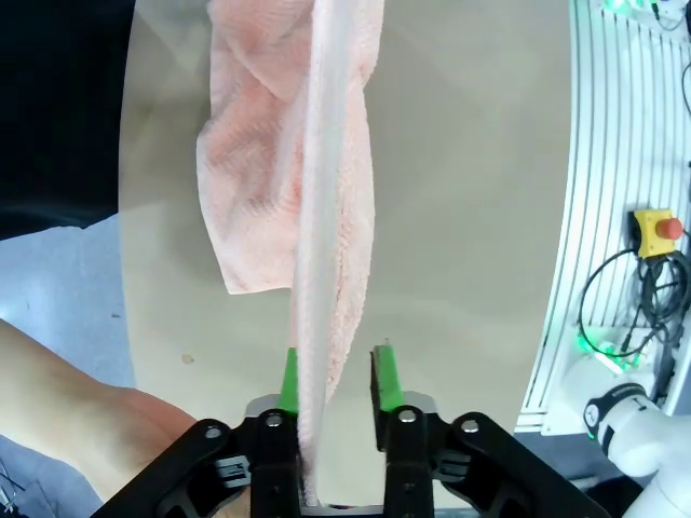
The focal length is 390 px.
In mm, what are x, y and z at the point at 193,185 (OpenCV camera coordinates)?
(-192, -103, 470)

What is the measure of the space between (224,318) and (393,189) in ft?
0.917

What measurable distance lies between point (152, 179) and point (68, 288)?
148.5cm

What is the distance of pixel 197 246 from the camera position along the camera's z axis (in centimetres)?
48.8

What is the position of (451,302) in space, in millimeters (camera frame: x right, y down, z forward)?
(137, 47, 485)

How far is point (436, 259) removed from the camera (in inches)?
18.66

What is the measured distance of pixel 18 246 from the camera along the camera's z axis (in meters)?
1.490

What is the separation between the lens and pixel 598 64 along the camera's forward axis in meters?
0.514

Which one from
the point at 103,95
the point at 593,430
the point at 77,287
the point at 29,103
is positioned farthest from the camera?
the point at 77,287

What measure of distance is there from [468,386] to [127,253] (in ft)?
1.692

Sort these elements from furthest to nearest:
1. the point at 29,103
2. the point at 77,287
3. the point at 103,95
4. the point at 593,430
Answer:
the point at 77,287, the point at 593,430, the point at 103,95, the point at 29,103

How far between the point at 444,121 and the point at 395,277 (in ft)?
0.657

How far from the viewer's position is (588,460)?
1.725 meters

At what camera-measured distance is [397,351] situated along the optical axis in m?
0.506

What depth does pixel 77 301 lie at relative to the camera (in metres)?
1.526

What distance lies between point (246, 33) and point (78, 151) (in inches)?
9.97

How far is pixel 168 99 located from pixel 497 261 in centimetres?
47.2

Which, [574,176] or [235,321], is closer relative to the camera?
[235,321]

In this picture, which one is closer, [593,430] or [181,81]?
[181,81]

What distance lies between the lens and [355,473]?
562mm

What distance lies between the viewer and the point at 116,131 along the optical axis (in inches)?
17.95

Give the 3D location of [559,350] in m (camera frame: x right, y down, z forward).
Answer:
(0.401, 0.157, 0.642)
